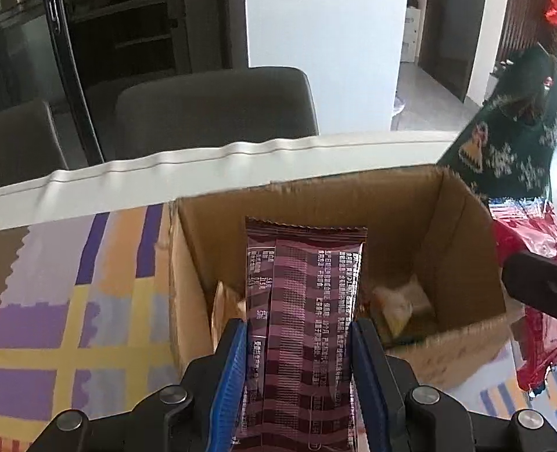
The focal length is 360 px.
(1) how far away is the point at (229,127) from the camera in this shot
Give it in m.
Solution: 0.621
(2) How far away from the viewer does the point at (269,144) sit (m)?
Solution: 0.604
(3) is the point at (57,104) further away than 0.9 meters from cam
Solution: Yes.
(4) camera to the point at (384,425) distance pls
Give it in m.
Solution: 0.073
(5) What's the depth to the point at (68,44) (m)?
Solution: 1.123
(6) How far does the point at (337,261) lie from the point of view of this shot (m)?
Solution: 0.122
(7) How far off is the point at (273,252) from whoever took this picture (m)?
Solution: 0.125
